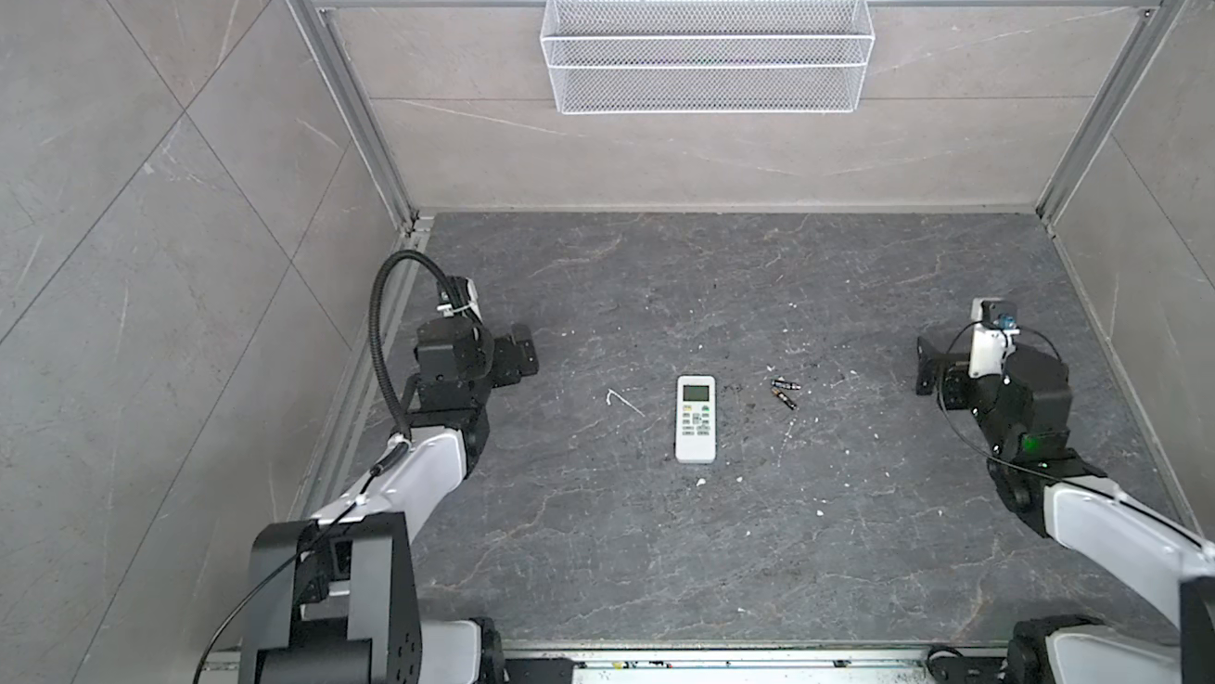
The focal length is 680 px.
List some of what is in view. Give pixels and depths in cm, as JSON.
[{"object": "white wire mesh basket", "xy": [649, 63], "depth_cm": 89.6}]
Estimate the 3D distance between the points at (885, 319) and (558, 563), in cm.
60.5
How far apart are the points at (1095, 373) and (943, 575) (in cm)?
42.0
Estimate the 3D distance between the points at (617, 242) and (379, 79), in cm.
45.5
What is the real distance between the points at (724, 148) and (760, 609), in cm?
71.0
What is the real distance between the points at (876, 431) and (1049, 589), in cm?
27.4
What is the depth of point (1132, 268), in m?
1.062
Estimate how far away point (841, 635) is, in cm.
79.7
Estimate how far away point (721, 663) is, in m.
0.782
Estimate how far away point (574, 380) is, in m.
1.016
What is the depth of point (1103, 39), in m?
1.009
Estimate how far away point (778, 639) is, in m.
0.792
